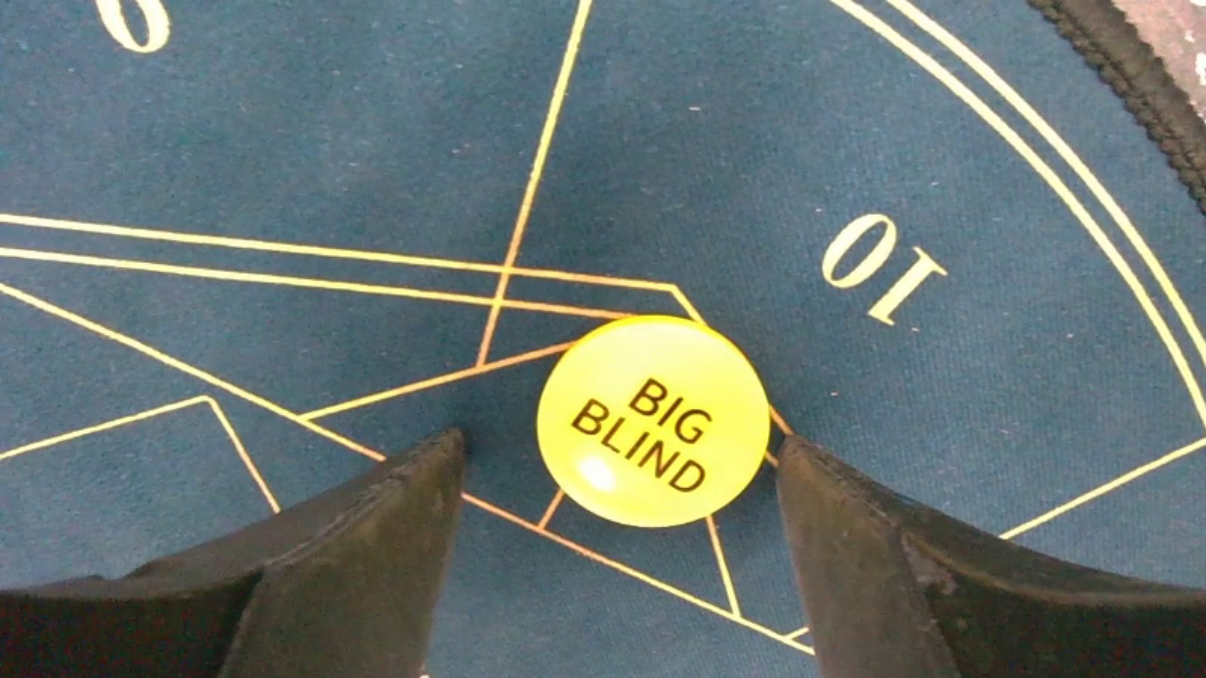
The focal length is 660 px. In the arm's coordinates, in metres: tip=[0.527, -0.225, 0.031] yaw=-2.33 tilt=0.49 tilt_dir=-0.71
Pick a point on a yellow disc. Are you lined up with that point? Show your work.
Yellow disc: pixel (655, 403)
Where the gripper would land: (617, 446)
Offset right in the image: about 0.009 m
Offset up in the image: about 0.014 m
Image right, in the arm's axes = (cos(yaw), sin(yaw)) = (cos(-2.33), sin(-2.33)) = (-0.688, -0.725)
Image up, in the arm's axes = (-sin(yaw), cos(yaw)) = (0.725, -0.688)
Move = offset right * image right + offset up * image up = 0.009 * (-0.688, -0.725) + 0.014 * (0.725, -0.688) = (0.004, -0.016) m
New position = tip + move = (0.527, -0.225) + (0.004, -0.016) = (0.531, -0.241) m
Distance to move = sqrt(0.004^2 + (-0.016)^2) = 0.016 m
Lined up (within 0.02 m)? 0.016 < 0.02, so yes
